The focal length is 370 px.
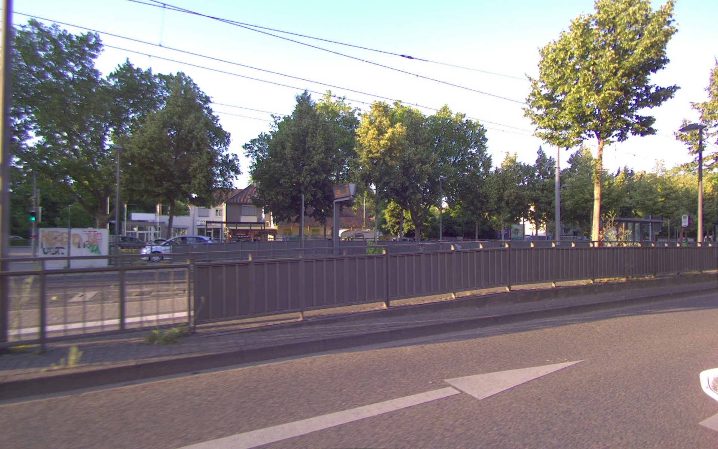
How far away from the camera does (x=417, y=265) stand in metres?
6.23

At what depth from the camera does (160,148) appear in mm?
23950

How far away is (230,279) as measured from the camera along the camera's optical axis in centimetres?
479

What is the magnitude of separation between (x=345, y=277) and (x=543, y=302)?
388 centimetres

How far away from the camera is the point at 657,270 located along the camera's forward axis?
1068cm

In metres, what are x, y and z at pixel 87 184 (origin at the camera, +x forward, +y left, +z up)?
(32.73, 24.41, 3.68)

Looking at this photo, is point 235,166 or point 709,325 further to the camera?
point 235,166

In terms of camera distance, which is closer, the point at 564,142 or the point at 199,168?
the point at 564,142

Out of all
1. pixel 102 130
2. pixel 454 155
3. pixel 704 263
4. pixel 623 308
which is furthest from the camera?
pixel 454 155

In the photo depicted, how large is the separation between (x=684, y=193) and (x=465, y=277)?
4688 cm

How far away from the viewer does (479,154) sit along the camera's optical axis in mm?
39666

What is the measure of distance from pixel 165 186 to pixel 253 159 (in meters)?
12.7

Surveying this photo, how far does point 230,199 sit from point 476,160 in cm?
3462

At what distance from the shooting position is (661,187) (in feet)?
107

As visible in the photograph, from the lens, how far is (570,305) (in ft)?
23.2

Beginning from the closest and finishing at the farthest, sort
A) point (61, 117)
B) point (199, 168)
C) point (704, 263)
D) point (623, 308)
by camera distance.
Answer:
point (623, 308), point (704, 263), point (199, 168), point (61, 117)

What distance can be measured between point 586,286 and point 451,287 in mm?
3808

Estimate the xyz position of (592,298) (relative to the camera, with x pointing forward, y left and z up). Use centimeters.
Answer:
(742, -466, -139)

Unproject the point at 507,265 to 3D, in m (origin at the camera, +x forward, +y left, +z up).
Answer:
(7.28, -2.88, -0.72)

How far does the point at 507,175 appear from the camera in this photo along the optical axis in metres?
23.7

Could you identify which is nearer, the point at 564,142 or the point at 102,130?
the point at 564,142

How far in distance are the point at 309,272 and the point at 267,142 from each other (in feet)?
87.0

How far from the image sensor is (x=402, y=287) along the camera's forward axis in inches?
240
